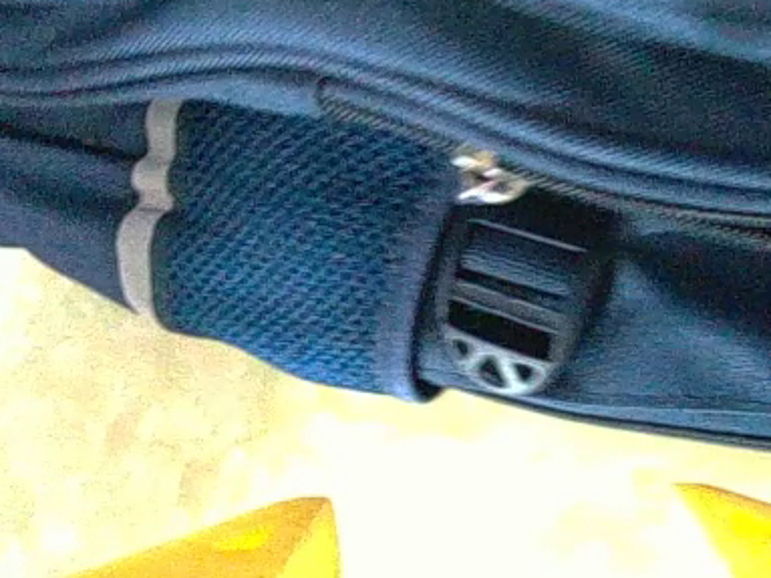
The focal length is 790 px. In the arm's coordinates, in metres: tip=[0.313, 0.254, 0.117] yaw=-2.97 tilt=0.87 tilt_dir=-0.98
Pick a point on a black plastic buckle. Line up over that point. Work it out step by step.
Black plastic buckle: pixel (508, 321)
Where the gripper would land: (696, 509)
Error right in the picture ≈ -0.021 m
Error up in the picture ≈ 0.036 m
Picture right, in the arm's axes = (cos(yaw), sin(yaw)) = (cos(-2.97), sin(-2.97)) = (-0.985, -0.171)
Picture up, in the arm's axes = (-sin(yaw), cos(yaw)) = (0.171, -0.985)
Move = error right × picture right + error up × picture up = -0.021 × (-0.985, -0.171) + 0.036 × (0.171, -0.985) = (0.027, -0.032) m
Goal = tip + move = (0.313, 0.254) + (0.027, -0.032) = (0.340, 0.222) m
Distance to move = √(0.027² + (-0.032)²) = 0.042 m
Lined up before moving (within 0.02 m)? 0.042 ≥ 0.02, so no
